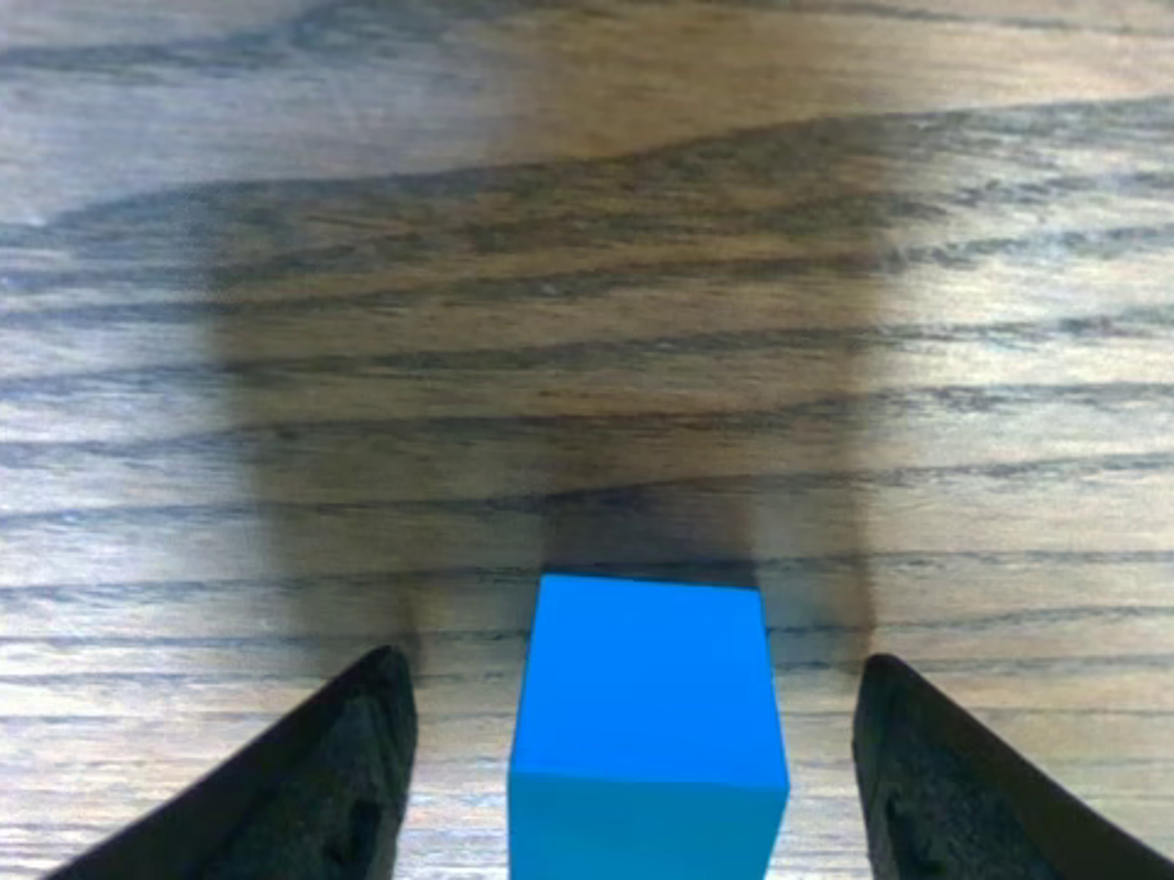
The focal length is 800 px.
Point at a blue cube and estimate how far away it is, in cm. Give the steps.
Position in the image: (646, 771)
Edge pixels: (517, 727), (778, 727)
Size in the image = 778 − 517 = 261 px
Real size ≈ 2.4 cm
Depth = focal length × real size / size in the image = 800 × 2.4 / 261 = 7.4 cm
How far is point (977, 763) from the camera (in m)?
0.075
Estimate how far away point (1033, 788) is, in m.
0.071
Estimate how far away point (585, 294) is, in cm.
7.4
